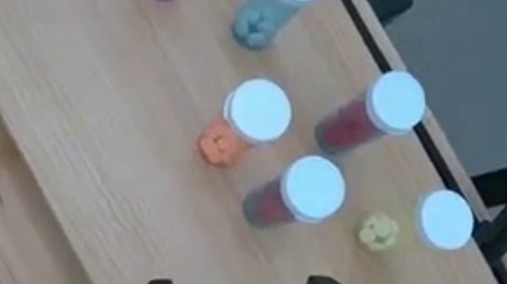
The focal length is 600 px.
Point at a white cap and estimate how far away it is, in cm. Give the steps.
Location: (312, 182)
Opposite edges: (296, 162), (330, 214)
Size in the image = √((330 - 296)² + (214 - 162)²) = 62 px
Real size ≈ 2.5 cm
Depth = focal length × real size / size in the image = 600 × 2.5 / 62 = 24.2 cm
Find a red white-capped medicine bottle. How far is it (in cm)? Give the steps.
Location: (382, 115)
Opposite edges: (357, 98), (386, 136)
Size in the image = √((386 - 357)² + (136 - 98)²) = 48 px
Real size ≈ 2.1 cm
Depth = focal length × real size / size in the image = 600 × 2.1 / 48 = 26.2 cm
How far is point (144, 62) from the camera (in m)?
0.302
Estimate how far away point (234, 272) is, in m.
0.296
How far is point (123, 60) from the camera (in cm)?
29.9
